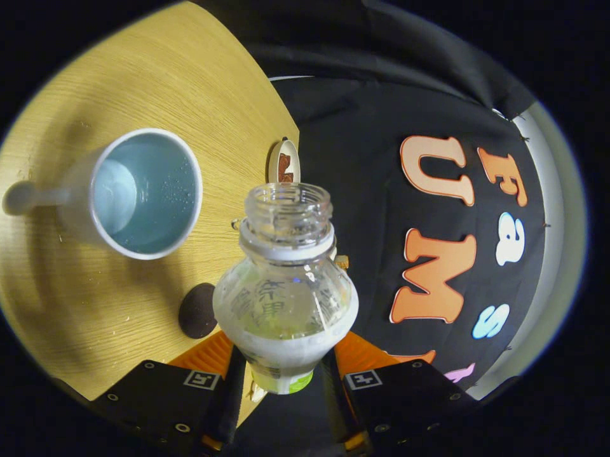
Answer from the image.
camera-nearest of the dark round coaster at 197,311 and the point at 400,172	The dark round coaster at 197,311.
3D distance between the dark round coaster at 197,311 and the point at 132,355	132 mm.
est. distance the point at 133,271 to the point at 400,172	744 mm.
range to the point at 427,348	534 mm.
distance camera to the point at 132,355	121 mm.
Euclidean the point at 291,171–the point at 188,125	374 mm.
